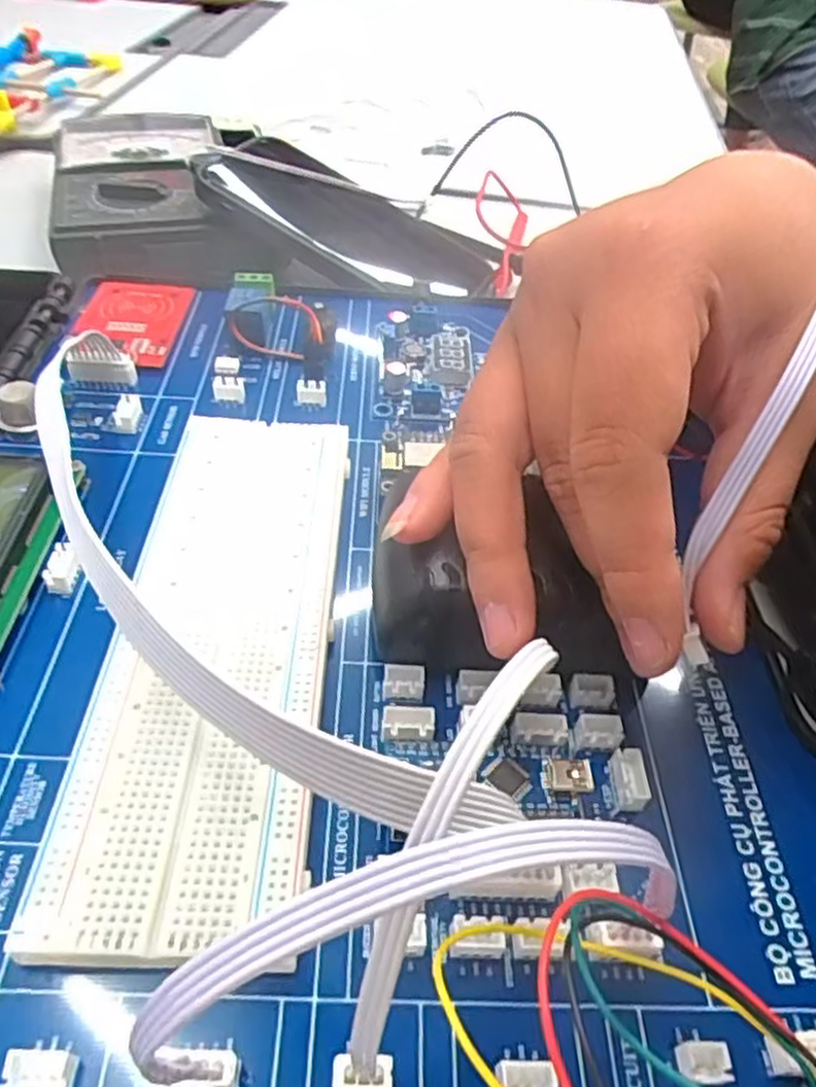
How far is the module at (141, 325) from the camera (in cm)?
29.9
